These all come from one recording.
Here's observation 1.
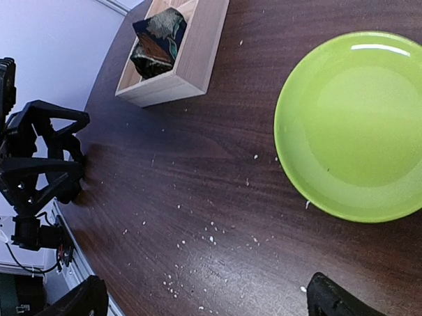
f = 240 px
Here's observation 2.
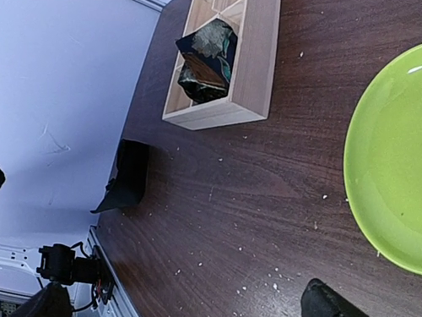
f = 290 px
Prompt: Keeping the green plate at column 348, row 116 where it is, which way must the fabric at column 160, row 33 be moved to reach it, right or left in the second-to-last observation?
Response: right

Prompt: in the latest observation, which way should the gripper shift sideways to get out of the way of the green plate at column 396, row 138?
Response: left

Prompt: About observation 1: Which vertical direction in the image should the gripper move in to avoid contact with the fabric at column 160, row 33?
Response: down

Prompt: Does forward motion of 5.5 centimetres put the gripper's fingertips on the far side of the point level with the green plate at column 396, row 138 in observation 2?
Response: no

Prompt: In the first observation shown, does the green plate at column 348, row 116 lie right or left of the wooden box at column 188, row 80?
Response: right

